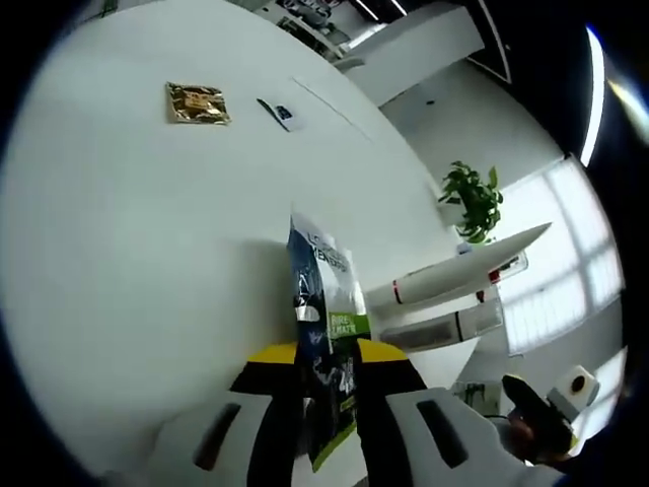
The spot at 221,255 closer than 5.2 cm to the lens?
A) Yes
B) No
B

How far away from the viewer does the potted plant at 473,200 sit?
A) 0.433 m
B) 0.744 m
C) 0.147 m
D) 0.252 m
B

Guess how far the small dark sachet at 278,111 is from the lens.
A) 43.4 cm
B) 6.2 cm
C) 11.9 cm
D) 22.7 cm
D

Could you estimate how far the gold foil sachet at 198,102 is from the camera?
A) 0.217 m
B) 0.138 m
B

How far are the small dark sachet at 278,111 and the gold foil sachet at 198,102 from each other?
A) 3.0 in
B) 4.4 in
B

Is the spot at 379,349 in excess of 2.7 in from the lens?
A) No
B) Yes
B

